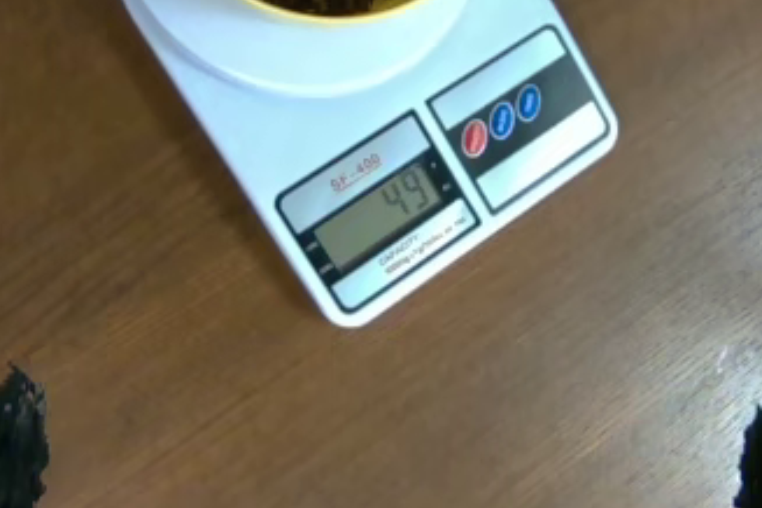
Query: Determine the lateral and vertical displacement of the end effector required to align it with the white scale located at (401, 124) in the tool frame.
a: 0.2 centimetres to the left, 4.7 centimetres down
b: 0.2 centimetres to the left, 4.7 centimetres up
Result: a: 0.2 centimetres to the left, 4.7 centimetres down
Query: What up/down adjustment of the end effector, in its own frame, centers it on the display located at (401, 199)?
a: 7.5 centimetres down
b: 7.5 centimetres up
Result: a: 7.5 centimetres down
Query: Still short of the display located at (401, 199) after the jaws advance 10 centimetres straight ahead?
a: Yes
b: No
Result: a: Yes
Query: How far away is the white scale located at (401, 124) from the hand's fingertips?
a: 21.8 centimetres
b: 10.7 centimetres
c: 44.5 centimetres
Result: a: 21.8 centimetres
